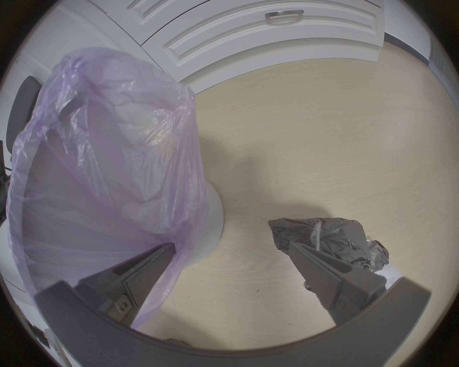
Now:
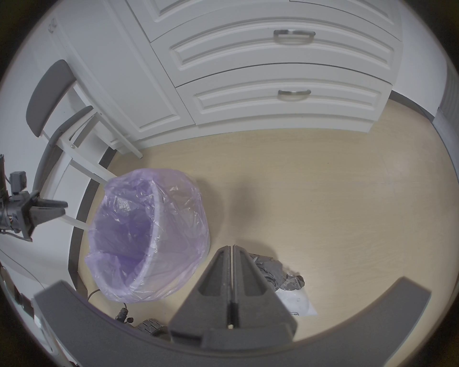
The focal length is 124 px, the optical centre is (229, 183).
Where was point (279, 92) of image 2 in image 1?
[266, 15]
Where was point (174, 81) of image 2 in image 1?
[137, 39]
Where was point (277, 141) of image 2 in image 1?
[281, 74]
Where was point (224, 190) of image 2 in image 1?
[227, 141]
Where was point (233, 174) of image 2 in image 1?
[234, 120]
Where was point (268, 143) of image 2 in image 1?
[271, 78]
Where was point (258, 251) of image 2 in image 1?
[303, 217]
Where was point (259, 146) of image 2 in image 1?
[260, 83]
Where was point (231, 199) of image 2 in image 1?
[240, 150]
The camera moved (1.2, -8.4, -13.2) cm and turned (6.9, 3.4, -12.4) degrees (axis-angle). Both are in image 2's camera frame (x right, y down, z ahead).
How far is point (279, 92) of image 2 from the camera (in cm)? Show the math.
In image 1: (266, 15)
Lens distortion: too large to triangulate
Depth by eye: about 33.2 cm
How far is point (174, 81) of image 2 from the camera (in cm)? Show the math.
In image 1: (137, 39)
Lens distortion: too large to triangulate
Depth by eye: about 33.0 cm
